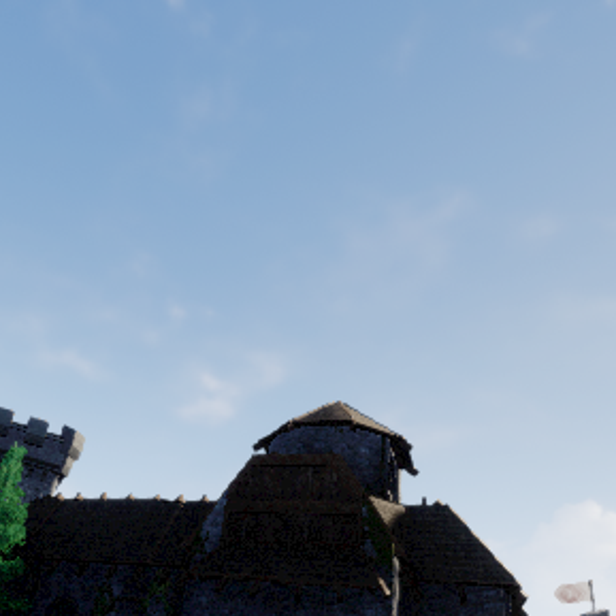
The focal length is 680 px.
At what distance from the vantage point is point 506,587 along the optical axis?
2128cm

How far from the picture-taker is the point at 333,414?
27.7 metres

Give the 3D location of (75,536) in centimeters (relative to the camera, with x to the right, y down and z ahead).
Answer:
(-960, 952, 2618)

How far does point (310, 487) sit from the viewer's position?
71.9 ft

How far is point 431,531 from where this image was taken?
2397 centimetres

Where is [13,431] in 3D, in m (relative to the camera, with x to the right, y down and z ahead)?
(-20.44, 8.84, 43.88)

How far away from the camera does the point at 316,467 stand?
22.3 metres

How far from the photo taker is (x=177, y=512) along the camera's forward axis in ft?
87.7

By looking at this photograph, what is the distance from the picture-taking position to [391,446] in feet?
95.0

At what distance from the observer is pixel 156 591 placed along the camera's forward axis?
23569 mm

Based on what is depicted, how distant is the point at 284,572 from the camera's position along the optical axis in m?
19.8

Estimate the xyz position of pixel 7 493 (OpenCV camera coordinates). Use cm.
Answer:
(-1166, 733, 2436)
